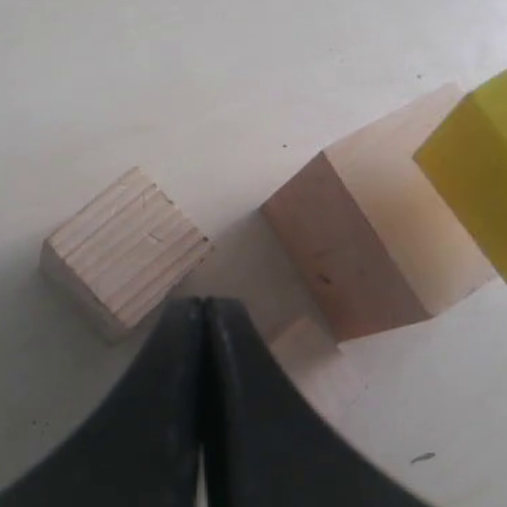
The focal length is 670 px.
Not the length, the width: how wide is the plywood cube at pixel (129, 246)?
53 mm
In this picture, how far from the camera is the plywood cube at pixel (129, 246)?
268 mm
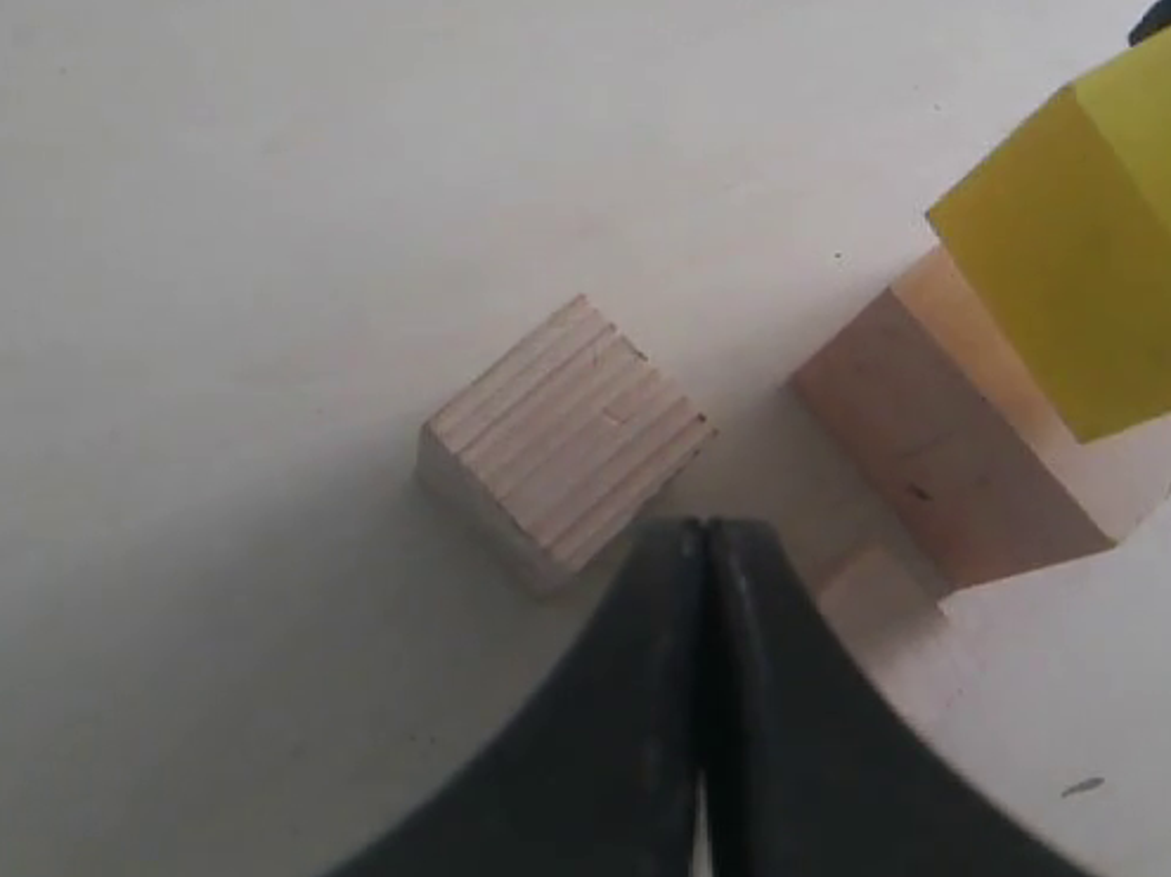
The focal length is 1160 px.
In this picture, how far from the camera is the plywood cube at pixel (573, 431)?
269 mm
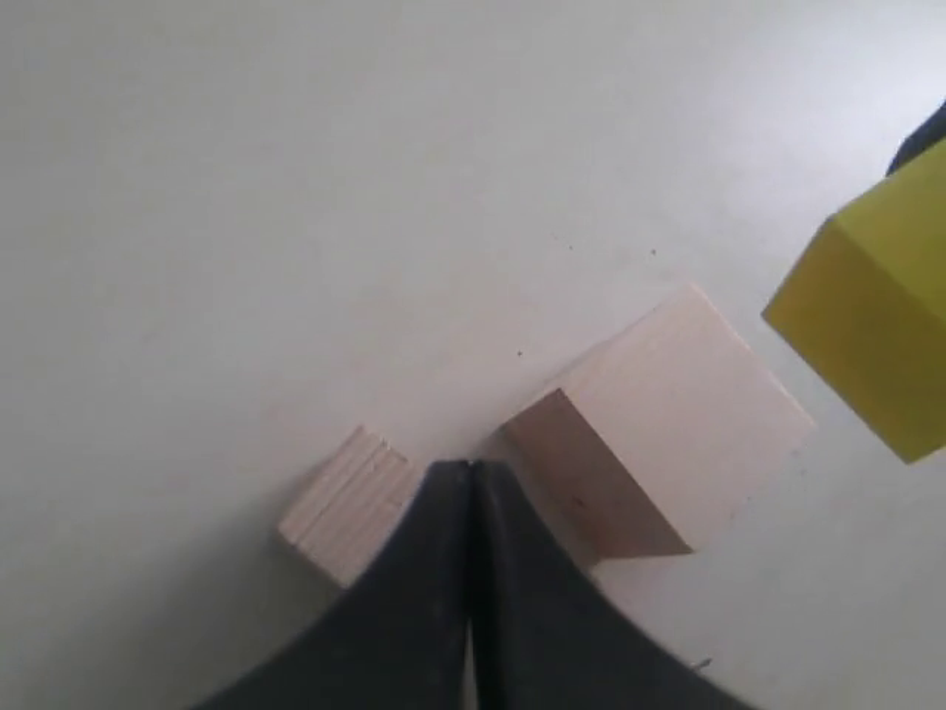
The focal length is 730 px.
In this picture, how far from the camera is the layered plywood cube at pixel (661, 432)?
278 mm
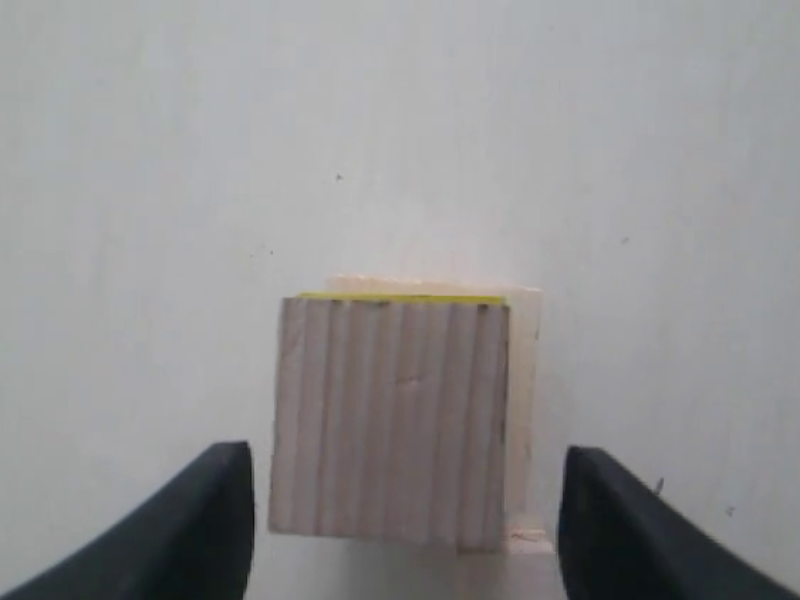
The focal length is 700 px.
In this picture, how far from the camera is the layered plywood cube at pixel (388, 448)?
144 mm
